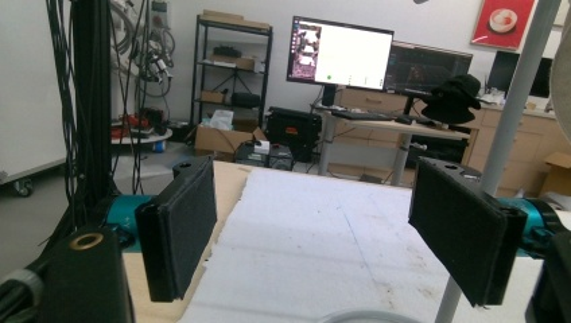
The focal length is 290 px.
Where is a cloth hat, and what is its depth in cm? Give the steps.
Location: (453, 97)
Opposite edges: (451, 78), (451, 123)
Apparent size = 123 - 78 = 45 px
Physical size: about 26.0 cm
Depth = focal length * physical size / apparent size = 290 * 26.0 / 45 = 167.6 cm
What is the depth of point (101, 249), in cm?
5.8
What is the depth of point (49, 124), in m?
1.872
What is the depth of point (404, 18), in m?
2.970
